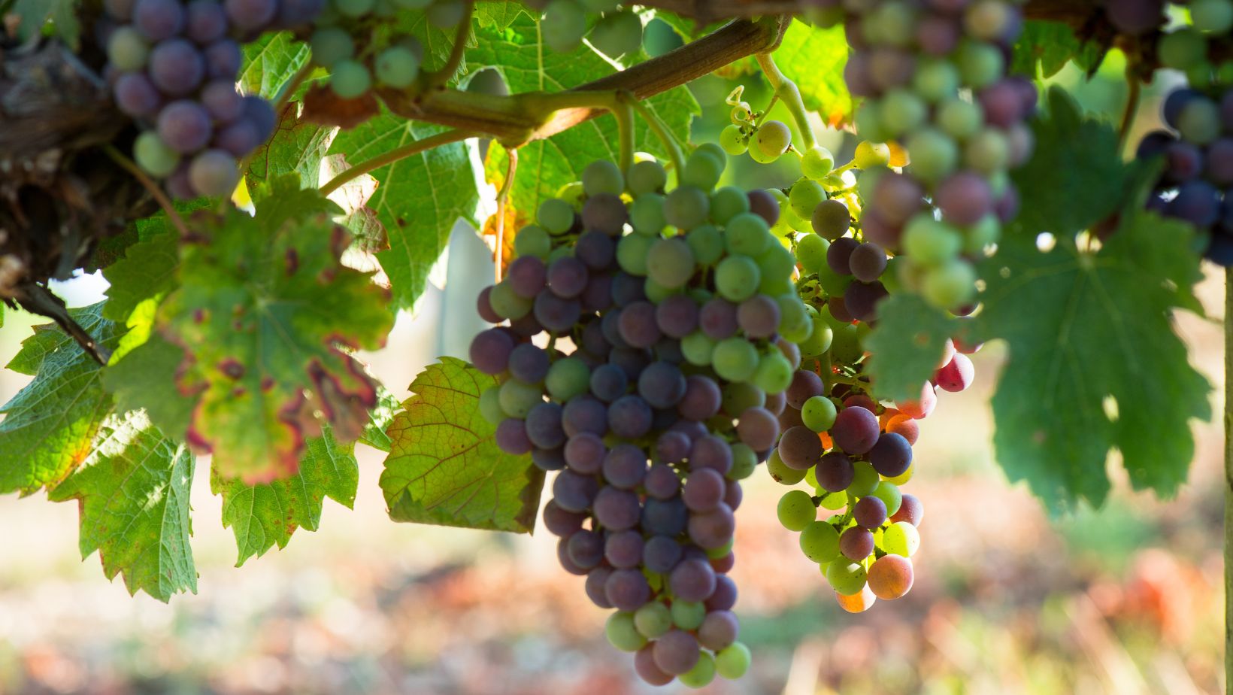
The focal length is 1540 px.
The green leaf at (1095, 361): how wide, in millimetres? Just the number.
91
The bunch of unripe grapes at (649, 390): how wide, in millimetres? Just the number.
103
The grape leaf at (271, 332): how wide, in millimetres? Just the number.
72
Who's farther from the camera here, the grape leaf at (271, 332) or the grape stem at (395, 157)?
grape stem
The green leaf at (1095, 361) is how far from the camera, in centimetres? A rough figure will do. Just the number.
48
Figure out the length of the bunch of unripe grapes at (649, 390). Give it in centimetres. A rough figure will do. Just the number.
17
